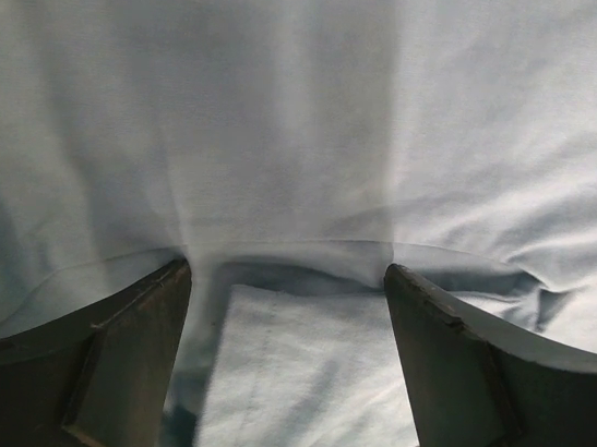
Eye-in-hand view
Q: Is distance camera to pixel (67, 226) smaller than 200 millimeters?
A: yes
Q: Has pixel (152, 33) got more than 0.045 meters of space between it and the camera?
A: yes
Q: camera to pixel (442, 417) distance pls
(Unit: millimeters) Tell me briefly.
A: Along the camera's viewing axis, pixel (442, 417) is 95 millimeters out.
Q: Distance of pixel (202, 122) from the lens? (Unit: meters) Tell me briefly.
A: The estimated depth of pixel (202, 122) from the camera is 0.12 meters.
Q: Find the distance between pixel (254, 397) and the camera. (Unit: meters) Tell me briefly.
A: In this image, the depth of pixel (254, 397) is roughly 0.16 meters.
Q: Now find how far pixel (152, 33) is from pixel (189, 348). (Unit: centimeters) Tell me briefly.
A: In the real scene, pixel (189, 348) and pixel (152, 33) are separated by 12 centimeters, point to point.
